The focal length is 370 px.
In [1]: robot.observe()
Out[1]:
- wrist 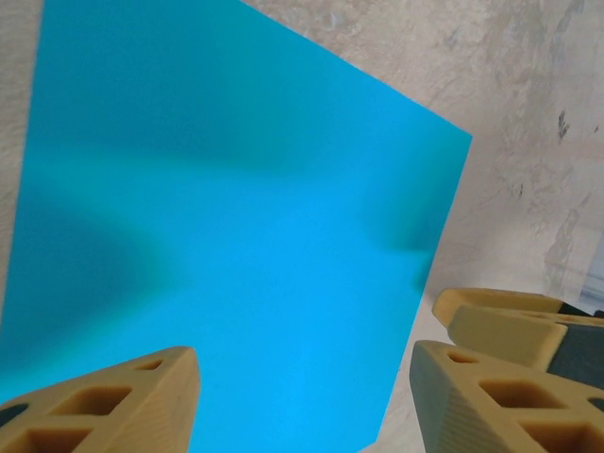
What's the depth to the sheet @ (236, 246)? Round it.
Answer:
about 0.12 m
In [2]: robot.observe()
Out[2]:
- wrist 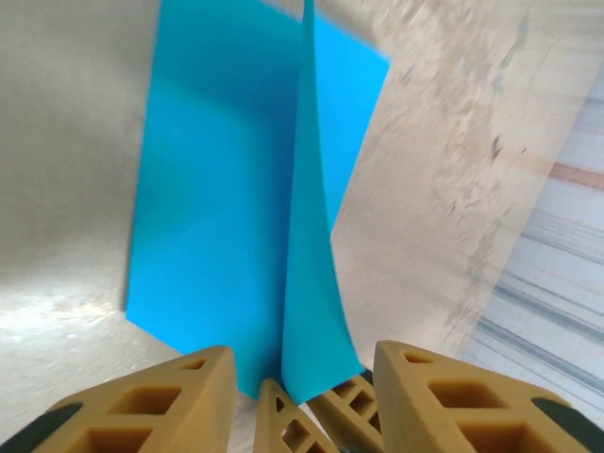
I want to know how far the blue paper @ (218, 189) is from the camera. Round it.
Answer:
about 0.12 m
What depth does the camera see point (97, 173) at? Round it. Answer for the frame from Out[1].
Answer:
about 0.09 m
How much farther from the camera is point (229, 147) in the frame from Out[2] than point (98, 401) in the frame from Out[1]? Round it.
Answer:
0.05 m
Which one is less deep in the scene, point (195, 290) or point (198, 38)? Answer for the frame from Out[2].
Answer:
point (198, 38)
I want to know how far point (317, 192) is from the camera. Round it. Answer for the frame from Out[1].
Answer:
about 0.14 m
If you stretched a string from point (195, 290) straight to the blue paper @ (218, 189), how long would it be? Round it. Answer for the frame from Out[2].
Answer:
about 0.04 m
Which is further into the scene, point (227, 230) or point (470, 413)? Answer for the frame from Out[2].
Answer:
point (227, 230)
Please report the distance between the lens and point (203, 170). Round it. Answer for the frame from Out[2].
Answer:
about 0.12 m
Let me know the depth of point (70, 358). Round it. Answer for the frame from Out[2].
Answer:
about 0.11 m
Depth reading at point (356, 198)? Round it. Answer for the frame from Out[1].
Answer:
about 0.16 m
